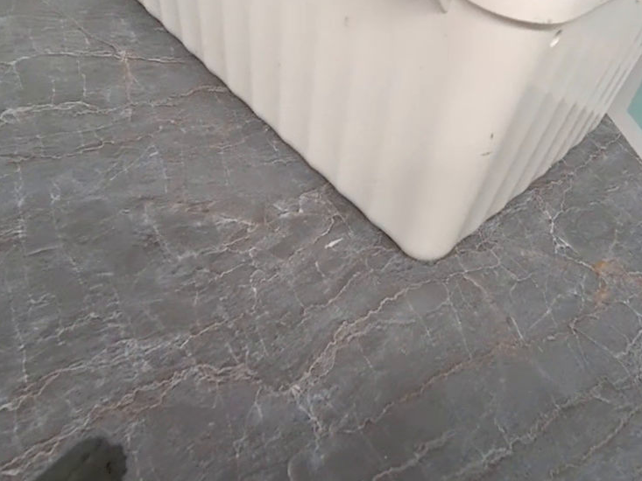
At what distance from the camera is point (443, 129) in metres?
0.198

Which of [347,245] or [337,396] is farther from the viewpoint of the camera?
[347,245]

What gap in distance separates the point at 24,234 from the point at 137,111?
0.260 ft

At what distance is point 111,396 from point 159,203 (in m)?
0.082

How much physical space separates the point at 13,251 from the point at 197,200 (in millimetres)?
70

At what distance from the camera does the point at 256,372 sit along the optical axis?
0.740ft

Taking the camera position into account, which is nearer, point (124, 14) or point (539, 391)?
point (539, 391)

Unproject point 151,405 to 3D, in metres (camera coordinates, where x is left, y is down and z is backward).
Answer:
(0.054, 0.049, -0.215)

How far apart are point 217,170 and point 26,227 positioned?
78 mm

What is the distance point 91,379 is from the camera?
0.720ft

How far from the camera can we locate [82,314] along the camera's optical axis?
23.3 cm

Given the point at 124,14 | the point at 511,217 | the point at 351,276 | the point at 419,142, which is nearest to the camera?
the point at 419,142

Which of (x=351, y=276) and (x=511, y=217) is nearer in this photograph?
(x=351, y=276)

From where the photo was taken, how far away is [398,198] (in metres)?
0.236

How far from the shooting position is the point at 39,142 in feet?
0.926

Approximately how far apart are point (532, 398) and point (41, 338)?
17.9 centimetres

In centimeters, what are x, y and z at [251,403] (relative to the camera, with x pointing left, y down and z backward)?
(2.2, 5.1, -21.8)

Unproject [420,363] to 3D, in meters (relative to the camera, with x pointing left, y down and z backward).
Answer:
(-0.040, 0.043, -0.233)

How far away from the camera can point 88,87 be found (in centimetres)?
30.9

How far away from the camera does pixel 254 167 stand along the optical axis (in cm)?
28.6

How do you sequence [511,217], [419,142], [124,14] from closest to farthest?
[419,142] → [511,217] → [124,14]

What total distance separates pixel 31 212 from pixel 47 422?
87 mm

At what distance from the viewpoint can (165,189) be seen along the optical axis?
0.273m
